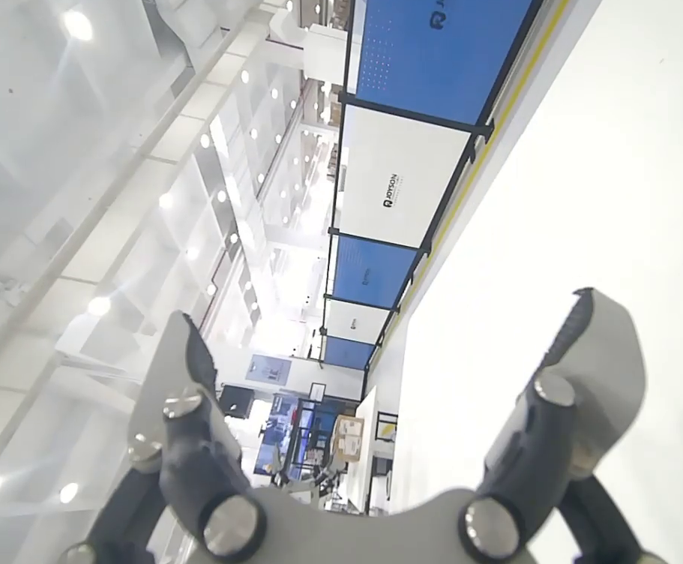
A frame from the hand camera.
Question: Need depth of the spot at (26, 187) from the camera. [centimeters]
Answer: 358.8 cm

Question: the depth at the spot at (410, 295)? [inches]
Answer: 154.1 in

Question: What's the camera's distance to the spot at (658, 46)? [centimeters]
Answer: 23.8 cm

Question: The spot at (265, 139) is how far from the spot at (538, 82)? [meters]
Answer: 5.296 m

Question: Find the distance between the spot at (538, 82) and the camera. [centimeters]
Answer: 179.3 cm

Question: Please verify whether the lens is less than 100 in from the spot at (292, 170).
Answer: no

